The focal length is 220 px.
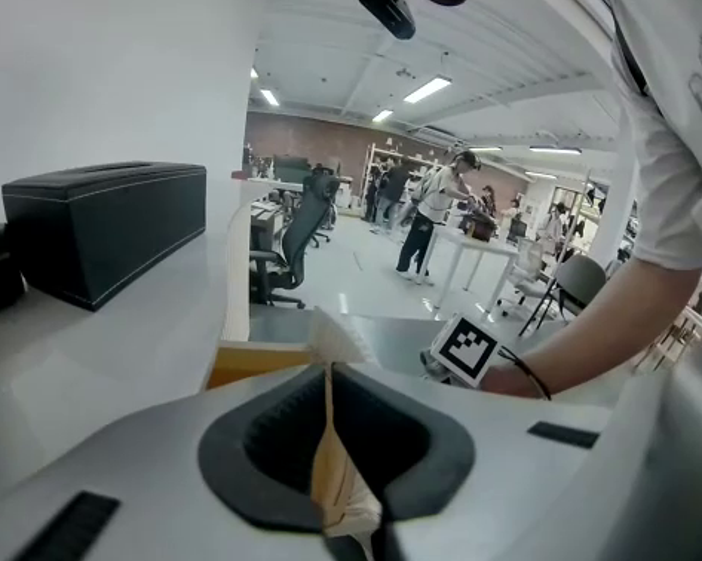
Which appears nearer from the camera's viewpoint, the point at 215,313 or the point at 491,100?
the point at 215,313

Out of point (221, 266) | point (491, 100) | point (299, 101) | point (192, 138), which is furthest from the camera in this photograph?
point (299, 101)

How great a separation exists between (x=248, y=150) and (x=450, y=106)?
12.610ft

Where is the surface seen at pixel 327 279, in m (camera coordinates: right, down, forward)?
(-0.260, -0.007, 2.463)

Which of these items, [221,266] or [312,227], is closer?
[221,266]

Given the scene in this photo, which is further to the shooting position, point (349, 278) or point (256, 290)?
point (349, 278)

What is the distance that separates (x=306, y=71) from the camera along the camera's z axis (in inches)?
106.45

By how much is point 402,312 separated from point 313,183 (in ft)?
4.83

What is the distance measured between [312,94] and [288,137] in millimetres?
1032

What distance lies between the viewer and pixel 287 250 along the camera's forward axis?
1.56m

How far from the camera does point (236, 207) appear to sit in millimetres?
445

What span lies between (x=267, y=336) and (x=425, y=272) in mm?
2249

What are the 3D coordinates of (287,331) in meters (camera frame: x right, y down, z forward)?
(-0.348, 0.289, 1.203)

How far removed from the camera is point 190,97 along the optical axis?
71.9 cm

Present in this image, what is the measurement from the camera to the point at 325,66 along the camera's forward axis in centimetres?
250.1

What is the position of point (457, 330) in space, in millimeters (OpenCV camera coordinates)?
(131, 62, 267)

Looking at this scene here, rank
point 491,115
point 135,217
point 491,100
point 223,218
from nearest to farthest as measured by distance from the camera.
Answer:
point 135,217 < point 223,218 < point 491,100 < point 491,115

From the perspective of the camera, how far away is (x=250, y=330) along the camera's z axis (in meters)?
1.13

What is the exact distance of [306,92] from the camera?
355.6cm

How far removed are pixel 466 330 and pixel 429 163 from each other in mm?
5349

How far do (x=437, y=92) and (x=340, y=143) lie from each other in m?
2.11

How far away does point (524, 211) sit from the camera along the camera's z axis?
4414mm

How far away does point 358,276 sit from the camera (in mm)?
2663
